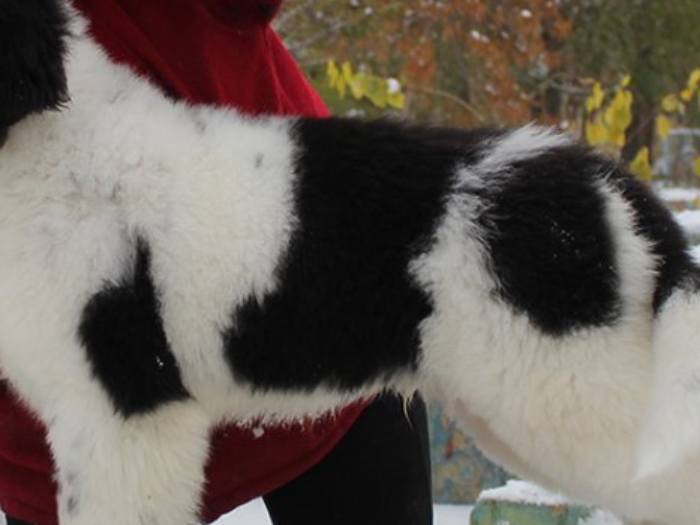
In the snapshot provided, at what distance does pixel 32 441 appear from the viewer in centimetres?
277

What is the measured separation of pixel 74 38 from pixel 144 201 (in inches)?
13.5

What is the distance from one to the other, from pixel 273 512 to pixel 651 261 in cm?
120

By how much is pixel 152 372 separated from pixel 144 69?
0.75m

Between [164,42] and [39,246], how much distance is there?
26.0 inches

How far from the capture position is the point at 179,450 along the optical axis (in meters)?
2.28

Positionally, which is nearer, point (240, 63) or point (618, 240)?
point (618, 240)

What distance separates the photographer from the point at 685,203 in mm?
15076

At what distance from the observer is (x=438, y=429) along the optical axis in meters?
6.64

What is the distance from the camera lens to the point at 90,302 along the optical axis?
2243 mm

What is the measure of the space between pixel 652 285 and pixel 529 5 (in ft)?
49.4

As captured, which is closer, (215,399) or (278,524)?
(215,399)

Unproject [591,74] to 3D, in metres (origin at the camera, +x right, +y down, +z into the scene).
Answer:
(4.56, -3.56, 25.13)

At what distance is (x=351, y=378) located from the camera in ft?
7.78

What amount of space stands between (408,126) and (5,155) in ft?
2.44

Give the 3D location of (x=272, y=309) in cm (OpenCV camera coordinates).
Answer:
(-14, 8, 232)

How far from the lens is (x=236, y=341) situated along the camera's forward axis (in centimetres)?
232

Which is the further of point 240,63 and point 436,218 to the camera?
point 240,63

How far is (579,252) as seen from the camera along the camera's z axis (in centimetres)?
227

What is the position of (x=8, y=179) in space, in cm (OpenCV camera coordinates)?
(-61, -15, 233)

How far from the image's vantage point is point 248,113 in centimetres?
265
